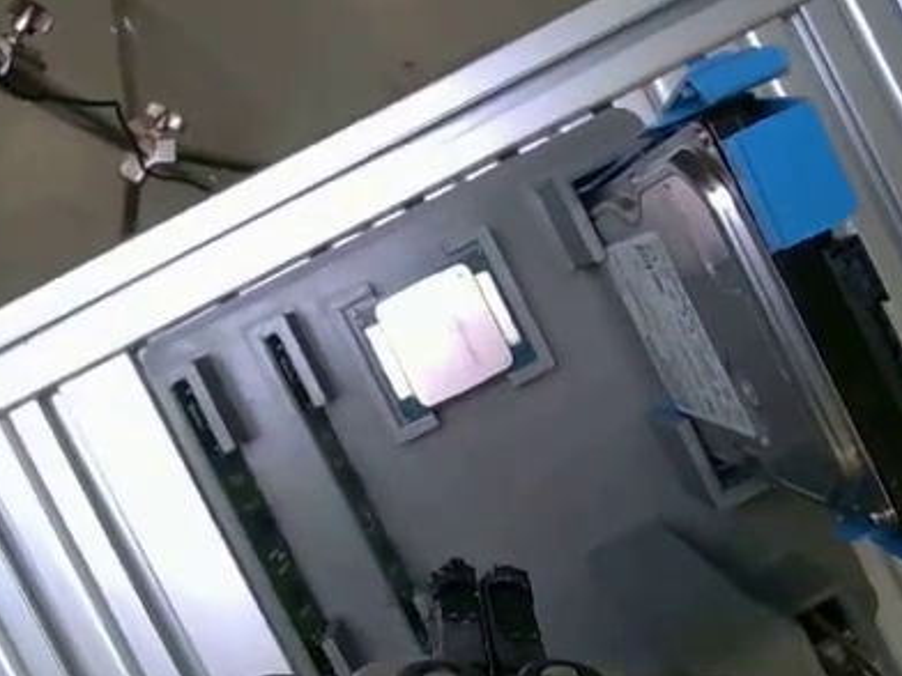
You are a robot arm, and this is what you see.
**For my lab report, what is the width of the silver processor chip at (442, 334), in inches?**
~1.9in

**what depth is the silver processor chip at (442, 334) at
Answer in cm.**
~32.1cm

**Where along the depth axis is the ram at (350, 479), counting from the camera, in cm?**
~33.4cm

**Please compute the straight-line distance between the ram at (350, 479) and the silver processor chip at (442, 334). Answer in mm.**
~64mm

